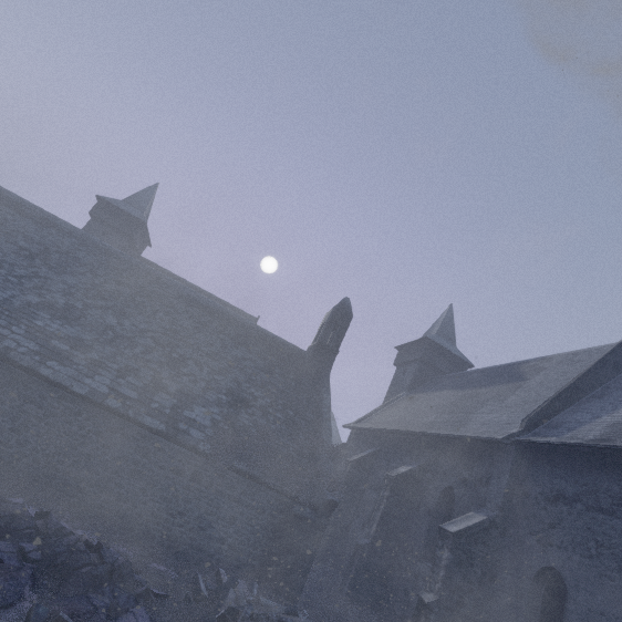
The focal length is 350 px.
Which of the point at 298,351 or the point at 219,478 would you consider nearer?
the point at 219,478

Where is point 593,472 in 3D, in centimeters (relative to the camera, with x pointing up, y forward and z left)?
(-418, 898, -727)

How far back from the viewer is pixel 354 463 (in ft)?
59.4

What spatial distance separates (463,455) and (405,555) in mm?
4284

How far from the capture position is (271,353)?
17329mm

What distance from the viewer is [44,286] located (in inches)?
515

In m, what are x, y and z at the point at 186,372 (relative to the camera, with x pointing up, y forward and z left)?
(-2.35, 13.13, 4.67)

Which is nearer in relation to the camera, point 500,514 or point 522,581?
point 522,581

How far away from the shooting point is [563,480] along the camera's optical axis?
953cm

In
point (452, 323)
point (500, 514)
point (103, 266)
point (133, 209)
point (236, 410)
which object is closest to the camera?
point (500, 514)

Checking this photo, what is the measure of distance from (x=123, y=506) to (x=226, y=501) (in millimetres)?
2862

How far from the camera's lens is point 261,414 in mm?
13337

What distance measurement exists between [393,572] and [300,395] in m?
7.52

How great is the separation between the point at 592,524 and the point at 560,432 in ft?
9.11

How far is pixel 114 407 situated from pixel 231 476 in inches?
161

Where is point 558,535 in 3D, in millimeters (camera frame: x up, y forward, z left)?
(-5797, 8904, -6356)

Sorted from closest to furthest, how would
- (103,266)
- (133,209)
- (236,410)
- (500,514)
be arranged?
(500,514) < (236,410) < (103,266) < (133,209)

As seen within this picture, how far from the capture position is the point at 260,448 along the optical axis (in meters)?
11.5

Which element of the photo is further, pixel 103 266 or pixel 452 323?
pixel 452 323

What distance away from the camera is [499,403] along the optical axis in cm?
1457

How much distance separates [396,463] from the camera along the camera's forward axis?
651 inches

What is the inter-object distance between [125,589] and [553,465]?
11.0 meters

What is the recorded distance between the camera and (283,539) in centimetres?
1040
